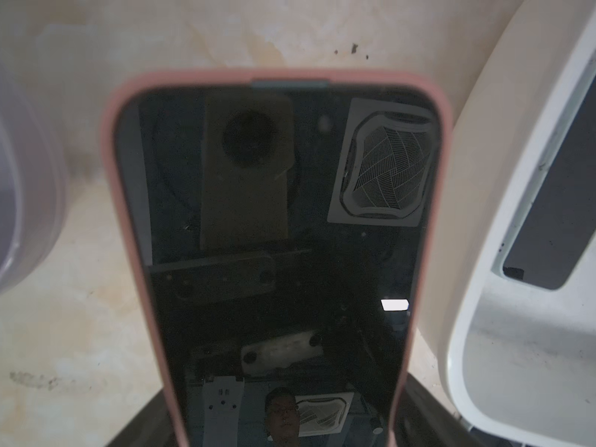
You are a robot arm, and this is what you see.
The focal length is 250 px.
Taking depth into account, point (x=35, y=209) and point (x=59, y=292) are 9cm apart.
Taking depth into account, point (x=555, y=377) and point (x=393, y=417) are 26cm apart.
Taking depth into account, point (x=42, y=175) and point (x=554, y=84) are 20cm apart.
Between point (x=153, y=61) and point (x=42, y=175), the nearer to the camera turns out to be point (x=42, y=175).
The scene depth at point (x=59, y=292) is 14cm.
Looking at point (x=393, y=417) and point (x=555, y=377), the camera sits closer to point (x=393, y=417).
The z-distance from the camera to point (x=35, y=209) is 9cm.
